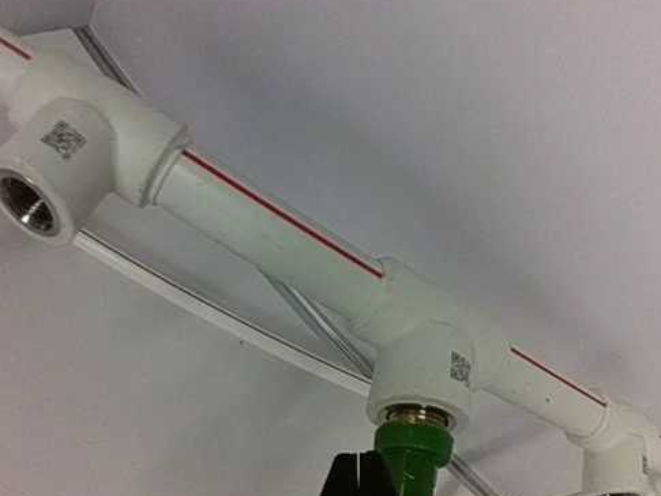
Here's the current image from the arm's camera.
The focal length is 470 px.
Tell me which of the point at (626,484) and the point at (158,312) is more distant from the lens.
a: the point at (158,312)
b: the point at (626,484)
Answer:
a: the point at (158,312)
Could you estimate how far the point at (59,338) is from the camera?
a: 36.3 inches
b: 17.5 inches
c: 75.1 inches
Answer:
b: 17.5 inches
Range to the point at (254,211)?
a: 3.3 inches
b: 6.1 inches
Answer:
b: 6.1 inches
Range to the point at (26,165)?
a: 9.4 inches
b: 4.4 inches
c: 1.0 inches
d: 2.1 inches
Answer:
b: 4.4 inches
is the point at (623,303) closer than 7.3 inches to the camera
a: Yes
b: No
Answer:
b: No
Does the point at (337,199) fall at a range of less than 10 inches from the camera?
a: Yes
b: No
Answer:
b: No
